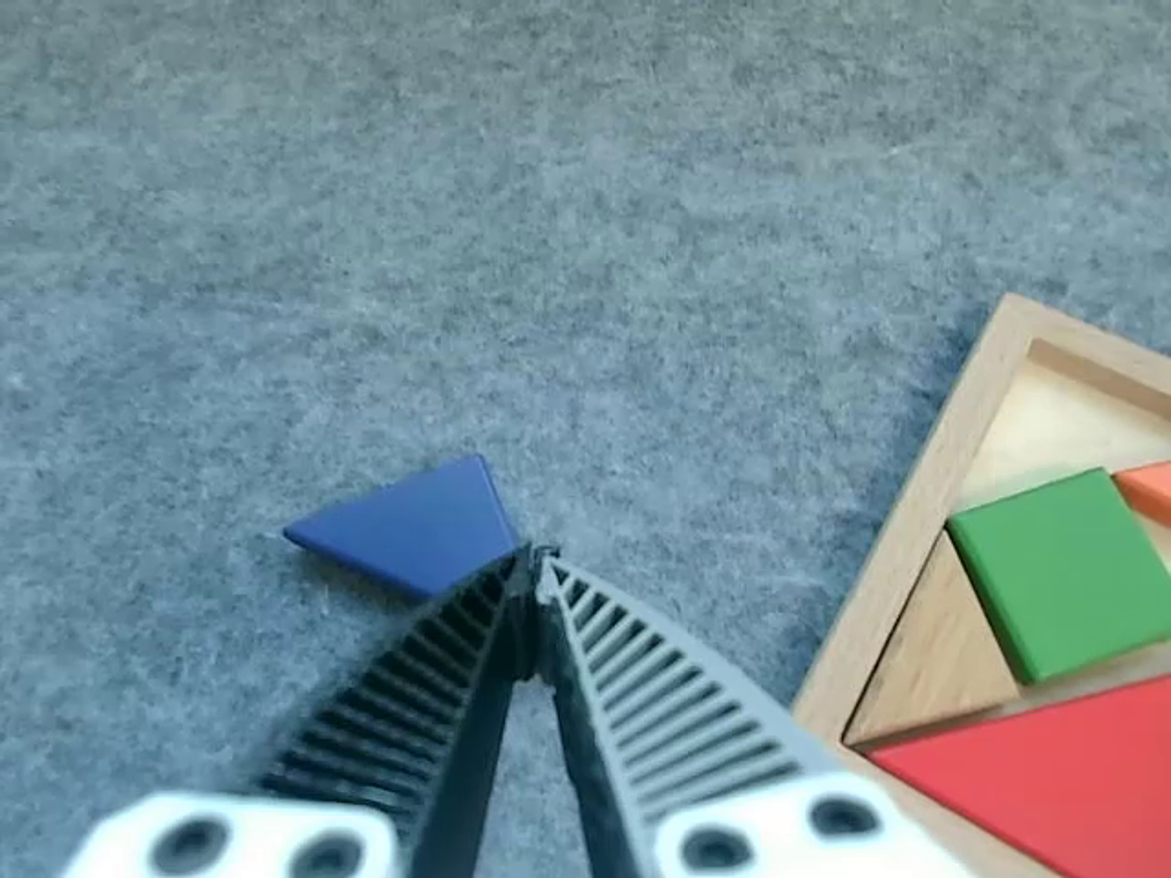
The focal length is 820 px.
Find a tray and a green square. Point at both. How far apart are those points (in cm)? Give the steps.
Tray: at (910, 531), depth ~ 17.2 cm
Green square: at (1062, 573), depth ~ 16.4 cm
Offset in the image plane ~ 2.8 cm
Depth offset = 17.2 - 16.4 = 0.8 cm
Distance = sqrt(offset in the image plane**2 + depth offset**2) = sqrt(2.8**2 + 0.8**2) = 2.9 cm
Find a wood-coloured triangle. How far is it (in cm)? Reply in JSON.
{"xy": [934, 652], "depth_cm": 16.2}
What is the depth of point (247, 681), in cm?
17.9
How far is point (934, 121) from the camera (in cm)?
22.8
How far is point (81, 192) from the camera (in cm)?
24.1
